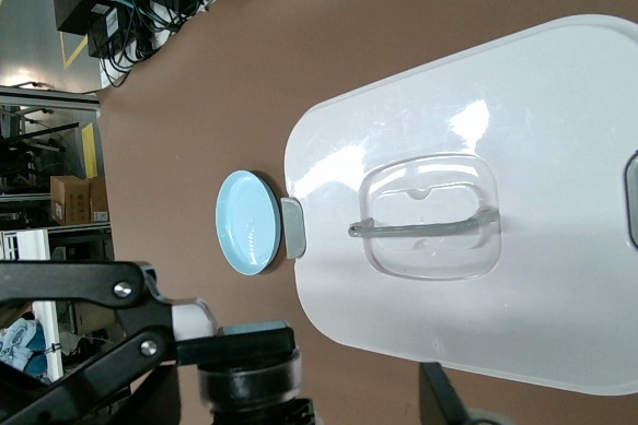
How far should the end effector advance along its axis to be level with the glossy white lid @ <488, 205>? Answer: 140 mm
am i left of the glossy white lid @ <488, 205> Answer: yes
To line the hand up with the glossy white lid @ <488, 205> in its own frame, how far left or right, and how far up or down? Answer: right by 126 mm, up by 52 mm
